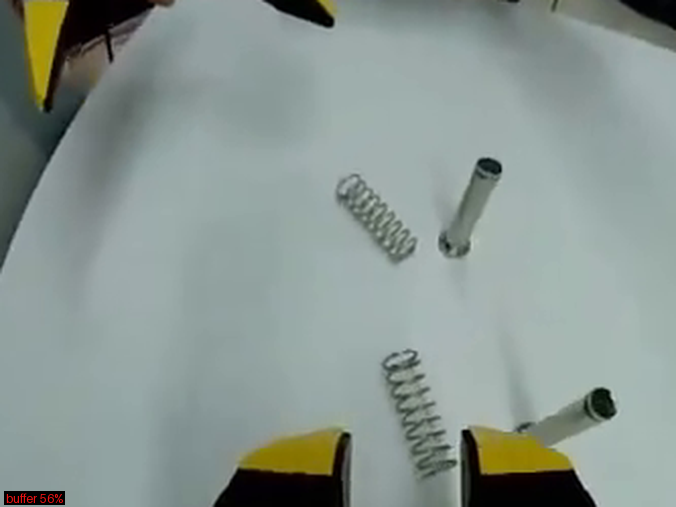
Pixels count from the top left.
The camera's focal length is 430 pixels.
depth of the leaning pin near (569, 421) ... 118 mm
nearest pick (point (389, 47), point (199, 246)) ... point (199, 246)
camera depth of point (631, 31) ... 2860 mm
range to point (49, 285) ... 182 mm
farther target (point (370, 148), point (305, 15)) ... point (370, 148)
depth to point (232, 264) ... 199 mm
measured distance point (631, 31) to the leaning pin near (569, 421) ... 4292 mm
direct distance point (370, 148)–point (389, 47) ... 143 mm
